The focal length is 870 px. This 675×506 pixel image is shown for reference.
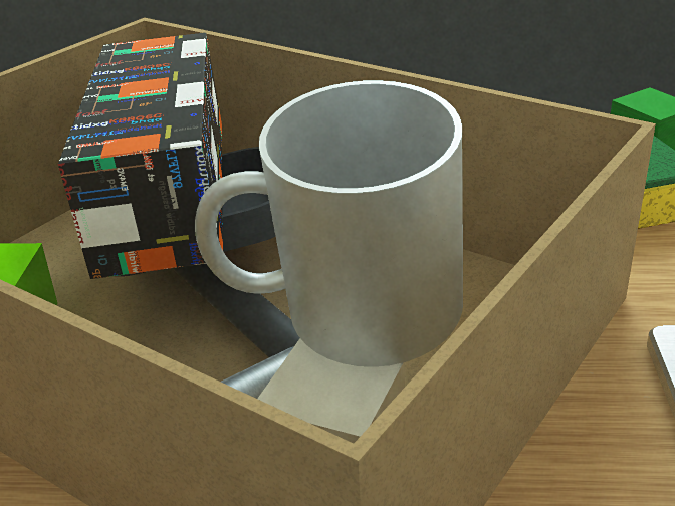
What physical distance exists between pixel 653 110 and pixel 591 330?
25.6 cm

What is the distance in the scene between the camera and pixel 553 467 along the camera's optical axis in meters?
0.432

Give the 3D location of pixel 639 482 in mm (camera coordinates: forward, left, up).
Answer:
(421, -147, -112)

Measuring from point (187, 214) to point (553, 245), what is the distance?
18.3 centimetres

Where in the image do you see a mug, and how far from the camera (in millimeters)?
[358,243], 364 millimeters

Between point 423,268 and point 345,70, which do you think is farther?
point 345,70

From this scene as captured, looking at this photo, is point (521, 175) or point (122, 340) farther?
point (521, 175)

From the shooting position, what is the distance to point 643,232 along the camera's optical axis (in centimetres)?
61.3

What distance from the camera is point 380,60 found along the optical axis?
288.7cm

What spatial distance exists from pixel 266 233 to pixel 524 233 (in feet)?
0.568

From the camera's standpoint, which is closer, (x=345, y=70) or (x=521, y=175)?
(x=521, y=175)

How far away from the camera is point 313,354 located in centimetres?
42.3

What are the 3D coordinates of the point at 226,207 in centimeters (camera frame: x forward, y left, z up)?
(56.2, 7.2, 2.9)

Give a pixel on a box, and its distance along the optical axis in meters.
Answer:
(144, 156), 0.426 meters

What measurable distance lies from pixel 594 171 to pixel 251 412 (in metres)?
0.297

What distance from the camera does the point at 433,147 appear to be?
0.414 m

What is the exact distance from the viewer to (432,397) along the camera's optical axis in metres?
0.317

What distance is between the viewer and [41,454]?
16.83 inches

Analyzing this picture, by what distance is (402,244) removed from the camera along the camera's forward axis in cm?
36.7
